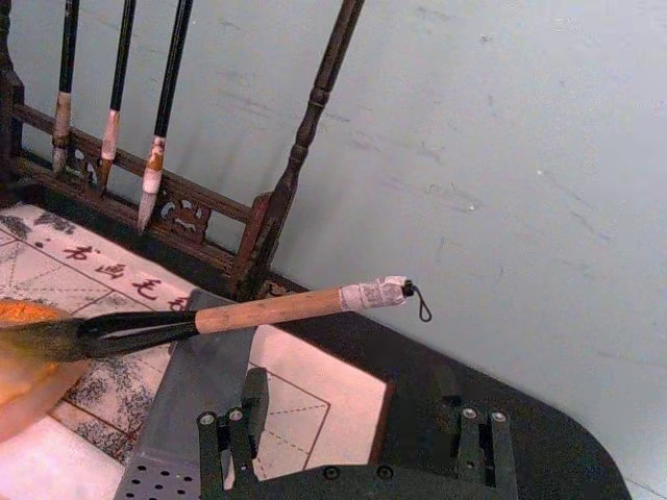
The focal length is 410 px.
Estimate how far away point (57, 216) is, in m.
0.398
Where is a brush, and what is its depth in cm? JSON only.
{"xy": [153, 166], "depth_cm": 30.4}
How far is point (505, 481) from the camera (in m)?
0.111
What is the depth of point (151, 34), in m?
0.410
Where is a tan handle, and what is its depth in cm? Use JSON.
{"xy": [383, 292], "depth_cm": 20.1}
